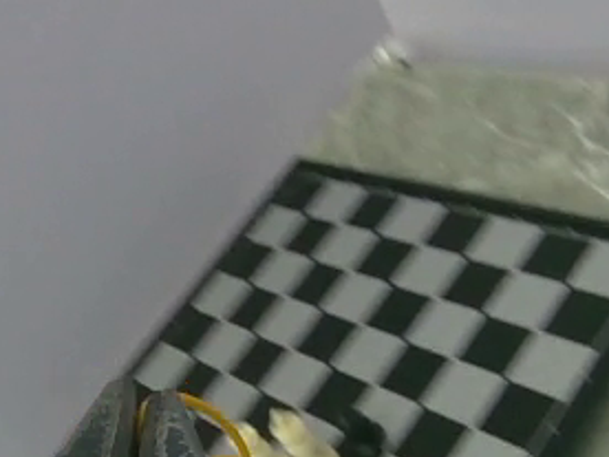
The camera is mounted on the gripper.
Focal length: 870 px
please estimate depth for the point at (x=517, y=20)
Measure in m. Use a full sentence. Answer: The z-distance from the camera to the point at (x=517, y=20) is 0.722 metres.
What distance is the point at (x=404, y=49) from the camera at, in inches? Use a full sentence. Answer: In camera coordinates, the point at (x=404, y=49) has a depth of 32.5 inches.
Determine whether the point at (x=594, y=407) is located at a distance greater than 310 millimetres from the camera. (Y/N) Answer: Y.
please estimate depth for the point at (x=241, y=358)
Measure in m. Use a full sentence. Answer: The camera is separated from the point at (x=241, y=358) by 0.600 metres.
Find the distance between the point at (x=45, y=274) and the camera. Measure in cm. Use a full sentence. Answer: Along the camera's viewing axis, the point at (x=45, y=274) is 60.2 centimetres out.
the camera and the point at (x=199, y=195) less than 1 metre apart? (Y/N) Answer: Y.
